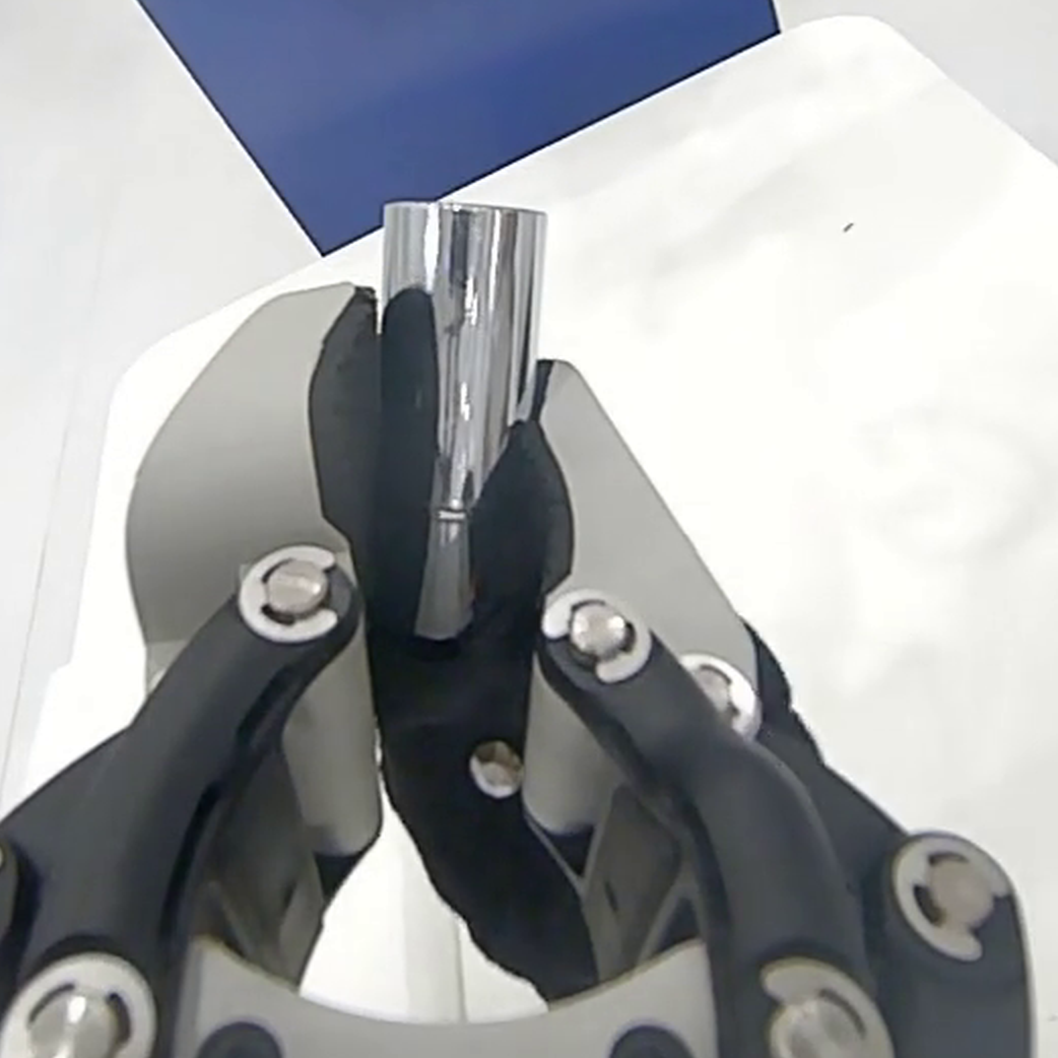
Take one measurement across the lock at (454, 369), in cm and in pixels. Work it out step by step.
Actual span ≈ 5.1 cm
Edge pixels: (436, 638), (466, 201)
Apparent span = sqrt((466 - 436)^2 + (638 - 201)^2) = 438 px
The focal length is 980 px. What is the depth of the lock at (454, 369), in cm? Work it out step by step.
Distance = focal length * actual span / apparent span = 980 * 5.1 / 438 = 11.4 cm
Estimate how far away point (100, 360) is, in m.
1.955
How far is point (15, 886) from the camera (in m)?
0.069
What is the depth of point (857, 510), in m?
0.411
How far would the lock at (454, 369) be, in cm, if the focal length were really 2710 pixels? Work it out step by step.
Distance = focal length * actual span / apparent span = 2710 * 5.1 / 438 = 31.6 cm
